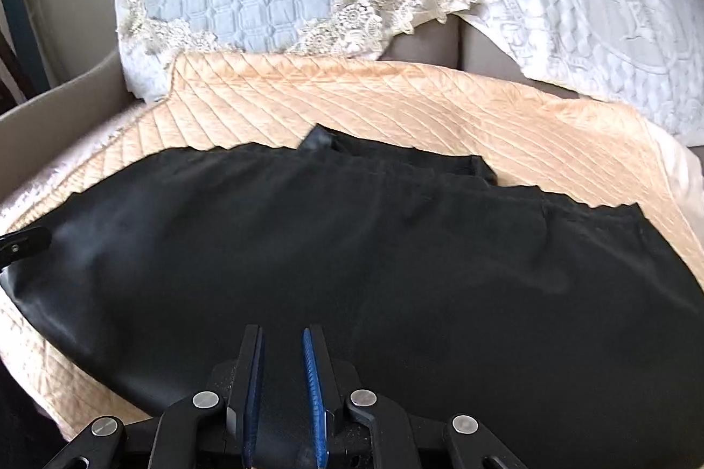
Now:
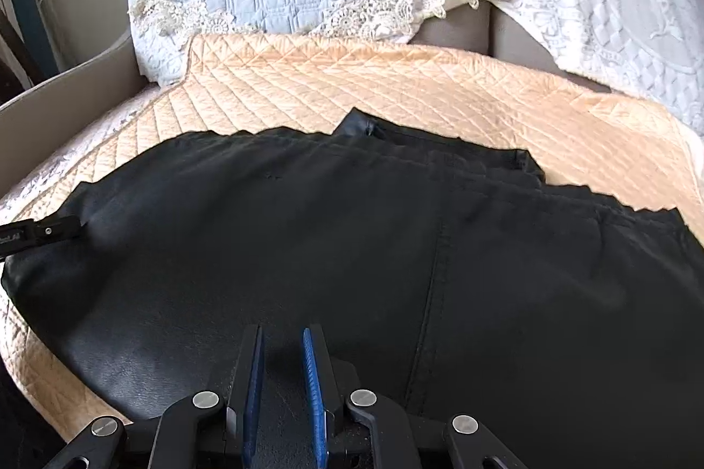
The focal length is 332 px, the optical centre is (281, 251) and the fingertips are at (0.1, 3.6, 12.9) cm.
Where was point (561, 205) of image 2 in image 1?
[507, 205]
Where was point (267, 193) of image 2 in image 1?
[236, 201]
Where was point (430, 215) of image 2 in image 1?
[374, 217]
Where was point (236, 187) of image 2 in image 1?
[209, 197]
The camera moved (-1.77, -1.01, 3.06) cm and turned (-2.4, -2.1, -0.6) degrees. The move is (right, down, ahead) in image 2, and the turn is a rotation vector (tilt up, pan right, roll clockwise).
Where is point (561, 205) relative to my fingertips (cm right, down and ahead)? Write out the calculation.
In image 1: (507, 205)
Lens distortion: too large to triangulate
Estimated depth ~ 18.0 cm
Right of the camera ~ 20.9 cm
Down from the camera ~ -3.4 cm
Offset = (right, down, depth) - fingertips = (20.9, -3.4, 18.0) - (0.1, 3.6, 12.9) = (20.8, -7.0, 5.1) cm
Between the fingers? no
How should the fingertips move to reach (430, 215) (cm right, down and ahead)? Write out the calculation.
In image 1: (374, 217)
Lens distortion: too large to triangulate
Estimated depth ~ 18.4 cm
Right of the camera ~ 8.9 cm
Down from the camera ~ -2.2 cm
Offset = (right, down, depth) - fingertips = (8.9, -2.2, 18.4) - (0.1, 3.6, 12.9) = (8.8, -5.8, 5.5) cm
Between the fingers? no
